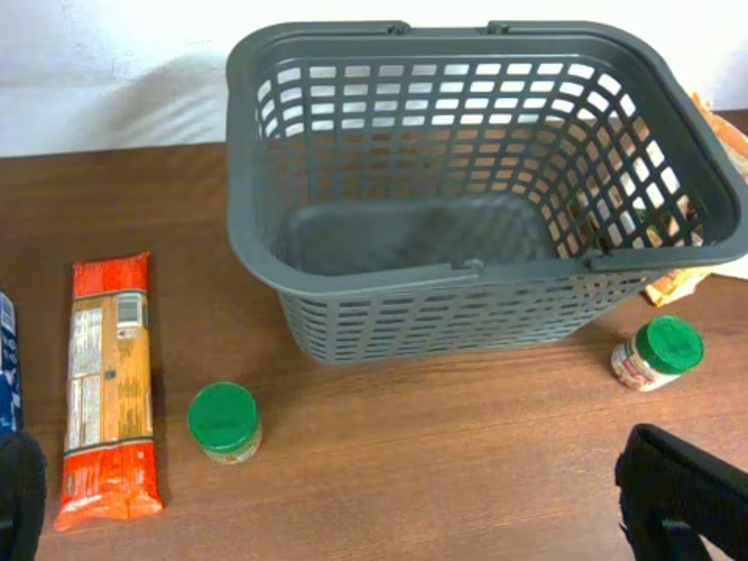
Query: How far back from the lens is the green-lidded jar located at <225, 421>, in mm? Leave out the unit.
Result: 484
Query: Which side would I find the orange pasta packet located at <109, 468> on relative to my fingers, left or right?
Result: left
Query: need to line the fingers up with the green-lidded jar located at <225, 421>, which way, left or right?
Result: left
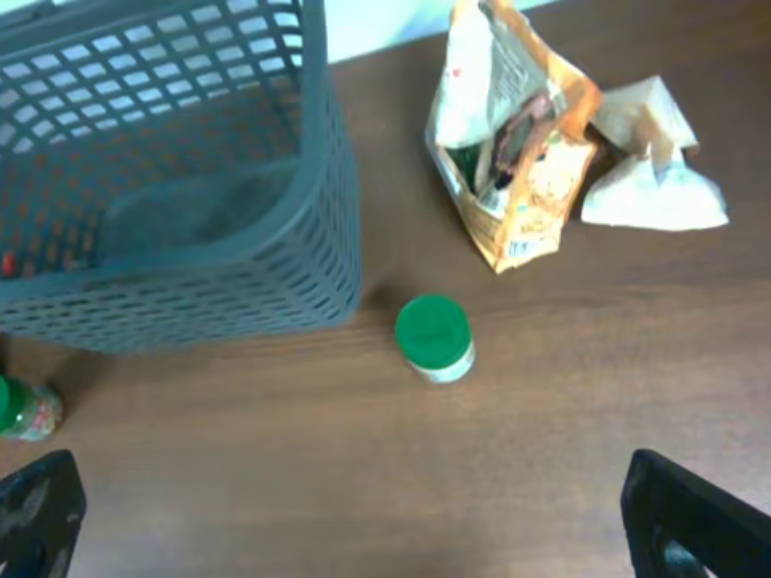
Query: How far back from the lens is the green-lidded jar located at <432, 326>, in mm? Leave out the unit.
Result: 468
Query: Which side would I find the snack bag located at <518, 101> on relative to my fingers, left or right?
Result: right
Query: need to line the fingers up with the green-lidded jar located at <432, 326>, which way, left or right?
Result: right
